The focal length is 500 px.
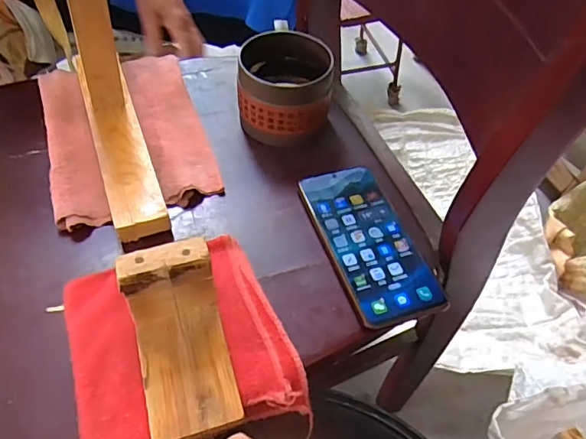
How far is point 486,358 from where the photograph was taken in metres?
0.75

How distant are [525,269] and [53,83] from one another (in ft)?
2.66

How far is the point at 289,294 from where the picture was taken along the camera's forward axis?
41.7 centimetres

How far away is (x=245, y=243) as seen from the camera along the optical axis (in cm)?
44.4

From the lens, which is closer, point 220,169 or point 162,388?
point 162,388

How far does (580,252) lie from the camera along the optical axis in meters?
0.98

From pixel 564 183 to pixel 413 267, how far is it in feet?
2.43

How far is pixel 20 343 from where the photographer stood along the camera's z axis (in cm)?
37.2

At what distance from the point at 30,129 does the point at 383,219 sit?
378 millimetres

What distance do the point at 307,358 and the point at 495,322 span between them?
584mm

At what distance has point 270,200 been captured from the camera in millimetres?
474

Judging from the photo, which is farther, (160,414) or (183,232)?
(183,232)

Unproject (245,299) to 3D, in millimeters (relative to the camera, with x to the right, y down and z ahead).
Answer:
(-38, 64, 398)

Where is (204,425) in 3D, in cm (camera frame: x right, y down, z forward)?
(-5.8, 13.5, 32.4)

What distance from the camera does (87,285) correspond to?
15.38 inches

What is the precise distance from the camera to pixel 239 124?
1.771ft

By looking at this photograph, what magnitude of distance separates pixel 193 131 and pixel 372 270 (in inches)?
9.12

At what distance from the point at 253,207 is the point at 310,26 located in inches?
9.56

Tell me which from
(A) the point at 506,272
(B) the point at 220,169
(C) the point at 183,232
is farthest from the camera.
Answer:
(A) the point at 506,272

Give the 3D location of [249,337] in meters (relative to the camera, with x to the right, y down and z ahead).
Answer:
(-0.034, 0.090, 0.378)

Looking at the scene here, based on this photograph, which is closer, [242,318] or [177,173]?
[242,318]

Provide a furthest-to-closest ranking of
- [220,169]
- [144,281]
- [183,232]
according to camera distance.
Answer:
[220,169] > [183,232] > [144,281]

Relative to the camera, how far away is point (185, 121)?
518 millimetres
